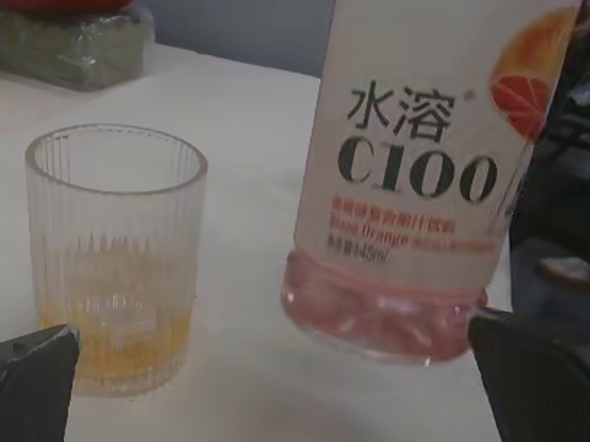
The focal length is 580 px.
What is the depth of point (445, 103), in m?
0.14
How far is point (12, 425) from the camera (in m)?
0.07
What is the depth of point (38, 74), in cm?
54.8
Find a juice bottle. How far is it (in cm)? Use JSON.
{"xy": [448, 41], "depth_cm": 13.6}
